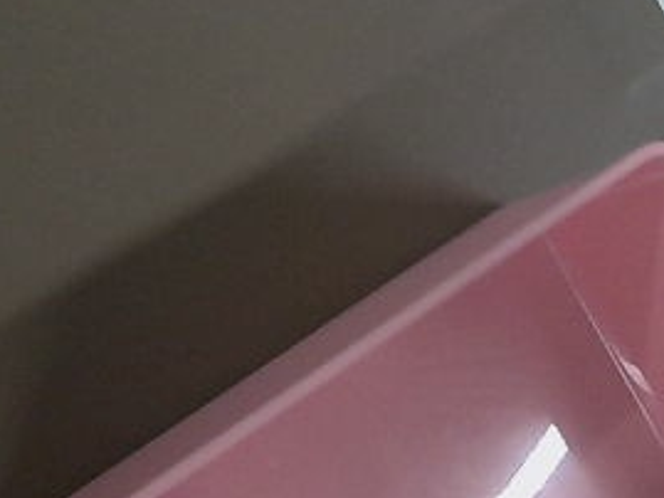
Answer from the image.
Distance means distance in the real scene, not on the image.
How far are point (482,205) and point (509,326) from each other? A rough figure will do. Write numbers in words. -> five centimetres
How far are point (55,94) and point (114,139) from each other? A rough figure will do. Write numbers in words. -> two centimetres
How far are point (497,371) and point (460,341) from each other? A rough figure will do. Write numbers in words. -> two centimetres
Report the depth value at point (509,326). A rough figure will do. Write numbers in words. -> forty-two centimetres
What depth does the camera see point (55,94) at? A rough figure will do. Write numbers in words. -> thirty-eight centimetres
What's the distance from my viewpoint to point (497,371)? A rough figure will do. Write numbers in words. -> forty-two centimetres
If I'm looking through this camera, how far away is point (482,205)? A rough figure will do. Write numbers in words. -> forty-two centimetres
